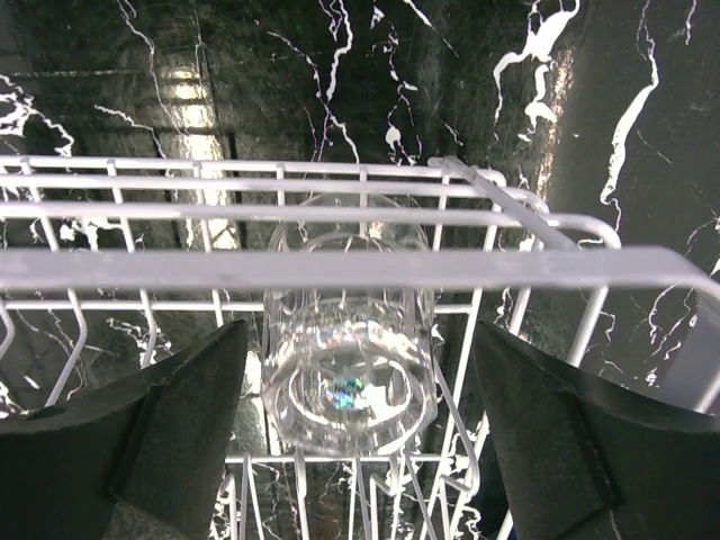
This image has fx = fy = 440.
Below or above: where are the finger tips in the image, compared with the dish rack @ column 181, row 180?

below

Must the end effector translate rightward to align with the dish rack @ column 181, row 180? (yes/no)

no

